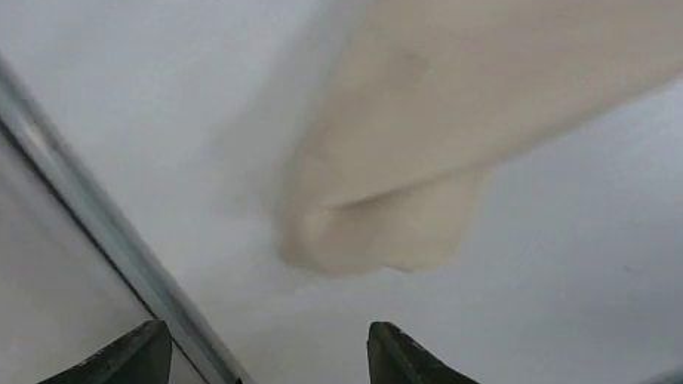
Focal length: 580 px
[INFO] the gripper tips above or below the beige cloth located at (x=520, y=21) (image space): Below.
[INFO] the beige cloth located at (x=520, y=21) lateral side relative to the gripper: Right.
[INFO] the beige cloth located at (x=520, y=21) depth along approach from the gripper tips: 5.3in.
